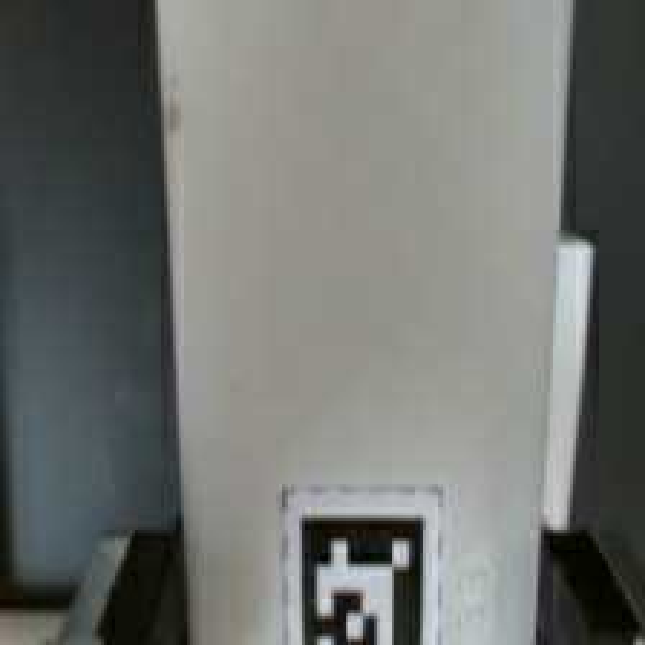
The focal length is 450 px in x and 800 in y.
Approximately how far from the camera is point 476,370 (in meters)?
0.070

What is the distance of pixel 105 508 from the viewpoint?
29.7cm

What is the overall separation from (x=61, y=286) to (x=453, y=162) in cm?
27.6

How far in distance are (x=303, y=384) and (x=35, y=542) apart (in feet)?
1.003

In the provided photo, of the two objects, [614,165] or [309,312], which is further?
[614,165]

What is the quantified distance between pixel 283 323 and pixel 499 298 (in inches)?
1.28

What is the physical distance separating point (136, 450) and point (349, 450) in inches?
10.12

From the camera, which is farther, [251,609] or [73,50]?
[73,50]

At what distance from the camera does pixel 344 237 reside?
6.8 centimetres

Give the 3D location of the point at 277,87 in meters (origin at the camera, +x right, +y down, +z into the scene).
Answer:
(-0.007, -0.018, 0.065)

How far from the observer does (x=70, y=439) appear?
29.0cm

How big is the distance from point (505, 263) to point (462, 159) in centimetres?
1.1

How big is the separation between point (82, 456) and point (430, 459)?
11.13 inches

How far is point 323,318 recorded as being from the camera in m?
0.069

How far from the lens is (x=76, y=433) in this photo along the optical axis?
289 mm

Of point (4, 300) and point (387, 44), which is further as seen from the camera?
point (4, 300)

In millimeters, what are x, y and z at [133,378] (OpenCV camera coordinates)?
(-121, 22, 286)

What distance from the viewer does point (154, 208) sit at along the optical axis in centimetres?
27.2

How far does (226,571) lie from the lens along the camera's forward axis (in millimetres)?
74

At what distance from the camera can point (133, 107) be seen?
26.4 cm

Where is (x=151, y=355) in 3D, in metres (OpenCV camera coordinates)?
(-0.110, 0.013, 0.284)
